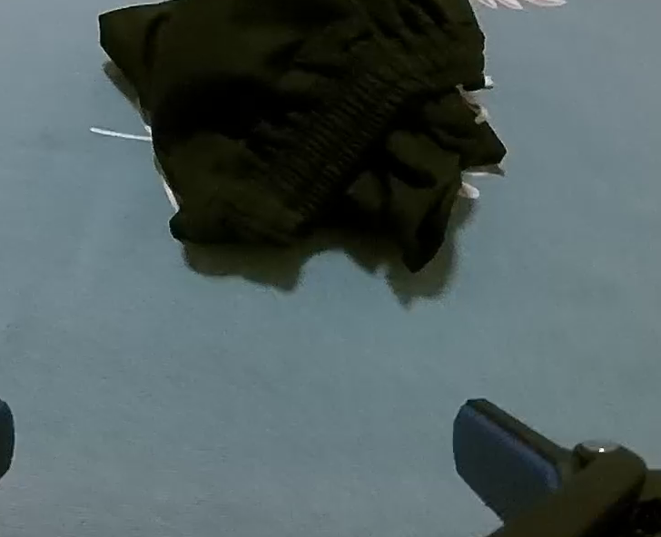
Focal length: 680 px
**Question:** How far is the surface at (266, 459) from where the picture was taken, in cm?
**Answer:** 31.2 centimetres

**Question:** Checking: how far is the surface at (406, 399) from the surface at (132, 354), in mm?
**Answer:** 143 millimetres

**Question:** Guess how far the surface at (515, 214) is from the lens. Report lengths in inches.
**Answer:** 17.3 inches

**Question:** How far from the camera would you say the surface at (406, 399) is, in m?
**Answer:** 0.343 metres

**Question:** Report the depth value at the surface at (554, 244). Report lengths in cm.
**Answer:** 42.5 centimetres

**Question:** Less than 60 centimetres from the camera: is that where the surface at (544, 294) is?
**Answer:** yes

